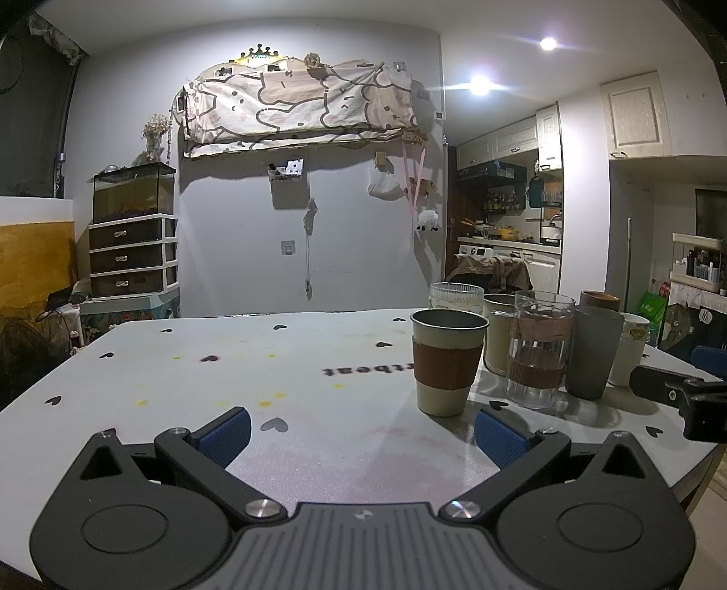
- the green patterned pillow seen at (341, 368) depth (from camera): green patterned pillow not visible
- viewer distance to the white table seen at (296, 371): 46.6 centimetres
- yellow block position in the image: no yellow block in view
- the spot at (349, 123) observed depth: 117.1 centimetres
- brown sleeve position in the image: (448, 361)
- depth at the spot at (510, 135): 234.7 centimetres
